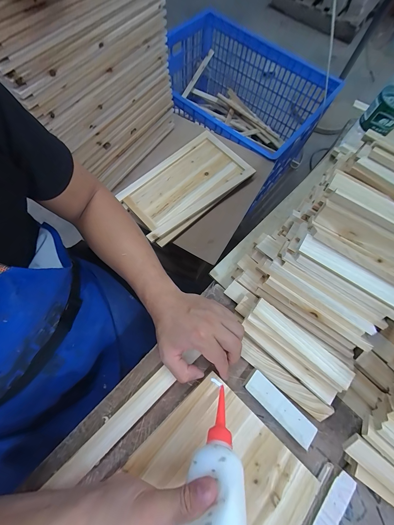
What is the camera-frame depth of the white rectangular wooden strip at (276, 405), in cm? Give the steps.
Edge pixels: (249, 377), (312, 441)
True span across the line of sight ≈ 12.7 cm
Span in the image = sqrt((312 - 249)^2 + (441 - 377)^2) = 90 px
Focal length ≈ 220 px
Distance from the camera = focal length * true span / span in the image = 220 * 12.7 / 90 = 31.0 cm
